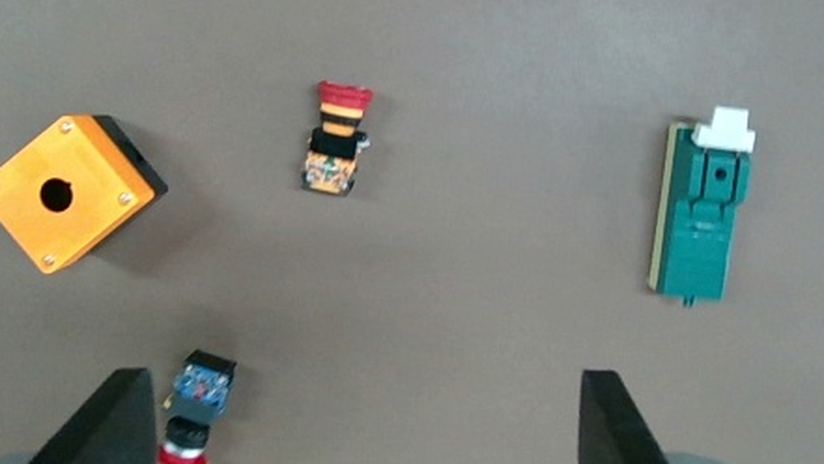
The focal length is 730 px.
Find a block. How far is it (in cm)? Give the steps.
Pixel: (79, 180)
Opposite edges: (12, 235), (130, 140)
Size in the image = √((130 − 12)² + (235 − 140)²) = 151 px
Actual size ≈ 9.4 cm
Depth = focal length × actual size ÷ size in the image = 730 × 9.4 ÷ 151 = 45.4 cm
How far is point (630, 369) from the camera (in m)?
0.534
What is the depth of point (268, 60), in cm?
51.6
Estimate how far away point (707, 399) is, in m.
0.536
